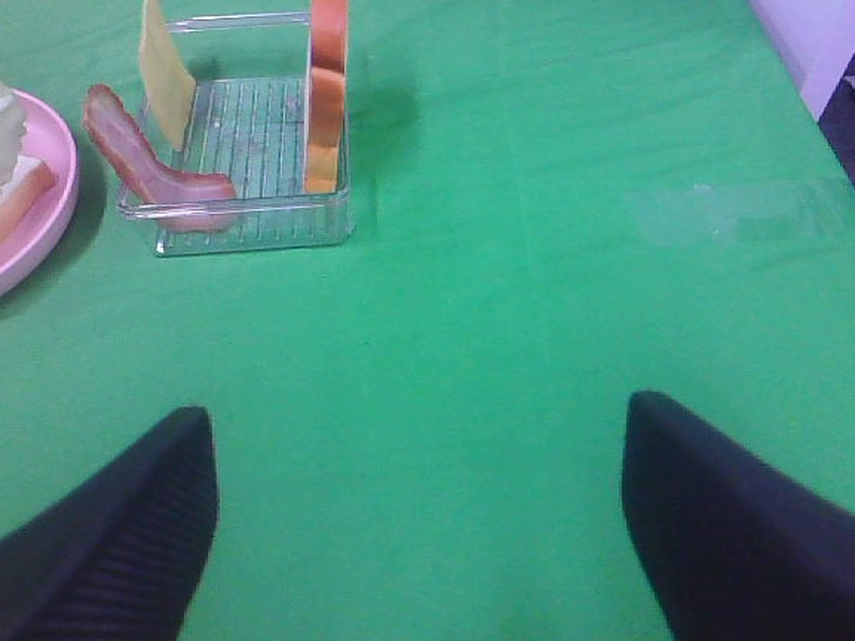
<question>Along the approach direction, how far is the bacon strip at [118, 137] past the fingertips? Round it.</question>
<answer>Approximately 32 centimetres.</answer>
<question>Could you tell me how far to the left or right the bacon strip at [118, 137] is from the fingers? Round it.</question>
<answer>Close to 16 centimetres to the left.</answer>
